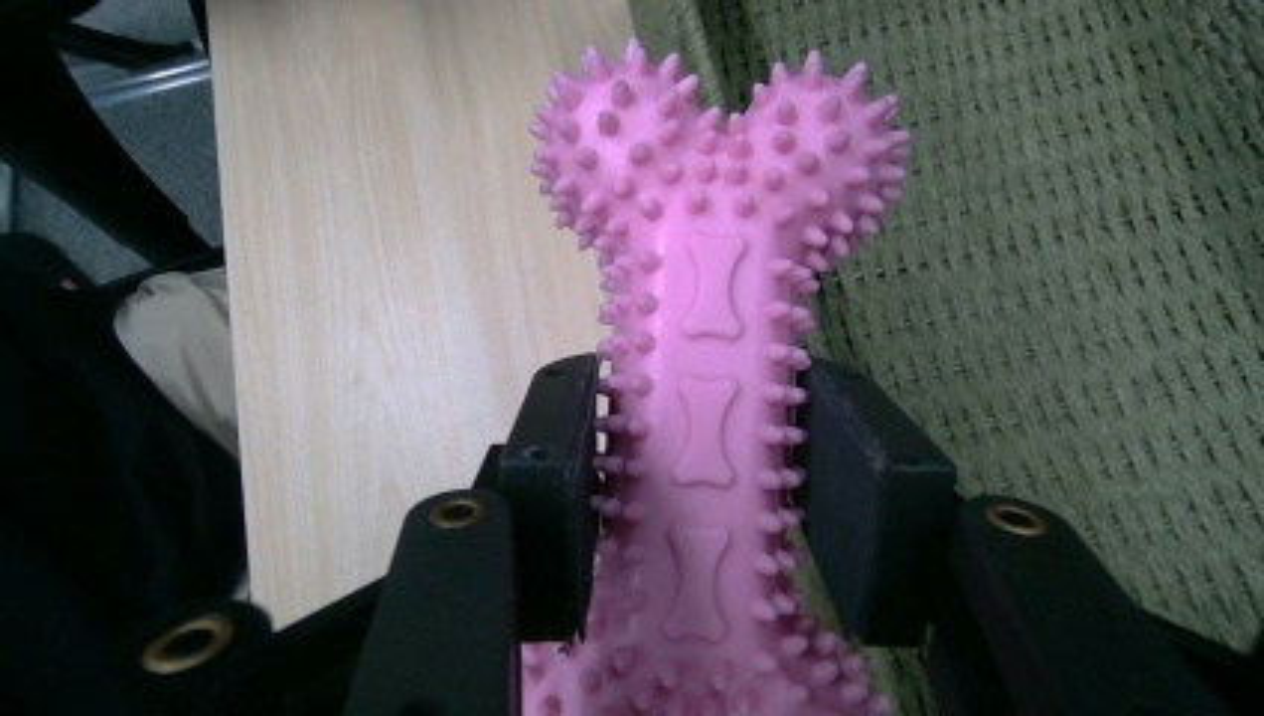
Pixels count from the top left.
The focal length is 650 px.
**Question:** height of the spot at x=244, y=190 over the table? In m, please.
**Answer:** 0.000 metres.

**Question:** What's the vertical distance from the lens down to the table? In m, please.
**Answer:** 0.290 metres.

